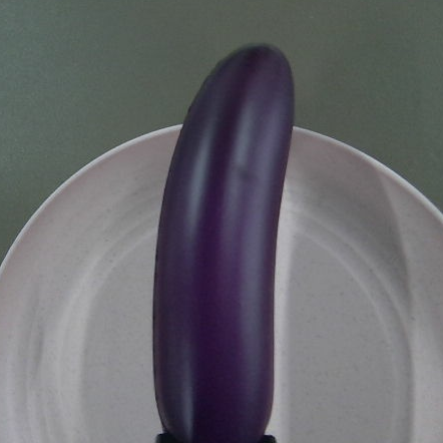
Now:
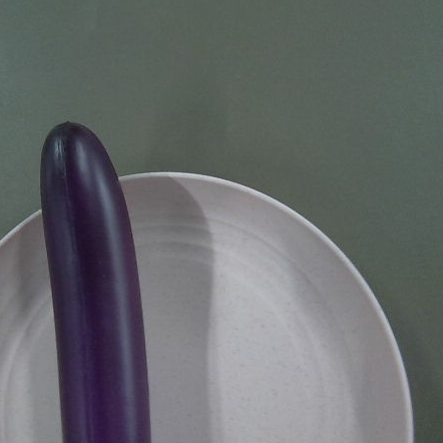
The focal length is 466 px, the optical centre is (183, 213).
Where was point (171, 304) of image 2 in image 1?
hidden
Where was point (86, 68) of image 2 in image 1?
[146, 8]
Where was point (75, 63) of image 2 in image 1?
[134, 2]
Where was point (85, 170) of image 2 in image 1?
moved
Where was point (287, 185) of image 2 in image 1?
[372, 140]
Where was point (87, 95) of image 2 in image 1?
[147, 38]
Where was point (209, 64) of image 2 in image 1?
[285, 3]
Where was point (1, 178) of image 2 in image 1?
[54, 127]
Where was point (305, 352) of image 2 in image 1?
[391, 324]
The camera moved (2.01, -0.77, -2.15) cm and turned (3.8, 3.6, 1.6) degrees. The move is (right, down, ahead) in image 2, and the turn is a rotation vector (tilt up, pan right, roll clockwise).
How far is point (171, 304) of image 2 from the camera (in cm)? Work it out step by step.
Match in image 1: hidden, so can't triangulate
Depth ≈ 24.3 cm
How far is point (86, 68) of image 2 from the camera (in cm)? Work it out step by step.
Match in image 1: (146, 8)
Lens distortion: small
Without the rotation = (146, 8) rotated by (-3.8, -3.6, -1.6) degrees = (113, 44)
Parallax in x = 113 − 86 = 27 px
Pixels from centre = 113 − 183 = -70 px
Depth = (focal length × move right − pixels from centre × move ahead) ÷ parallax = (466 × 2.01 − (-70) × (-2.15)) ÷ 27 = (936.66 − 150.5) ÷ 27 = 786.16 ÷ 27 = 29.1 cm
